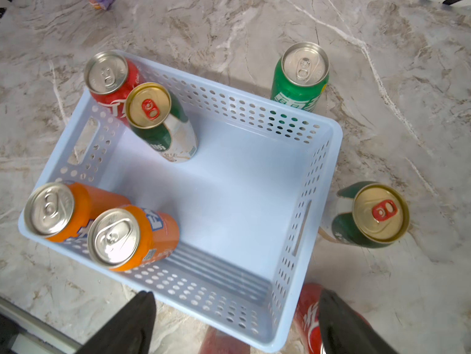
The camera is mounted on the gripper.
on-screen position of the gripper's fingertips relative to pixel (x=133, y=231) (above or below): below
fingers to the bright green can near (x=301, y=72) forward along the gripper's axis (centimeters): 20.5
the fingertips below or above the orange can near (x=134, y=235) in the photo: below
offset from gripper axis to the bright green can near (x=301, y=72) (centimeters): 7.2 right, 8.8 up
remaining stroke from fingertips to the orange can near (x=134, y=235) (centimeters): 10.1
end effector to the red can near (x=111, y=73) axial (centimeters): 21.2
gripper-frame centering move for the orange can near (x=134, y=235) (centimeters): 10.5 left, 4.9 down
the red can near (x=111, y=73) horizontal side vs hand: left
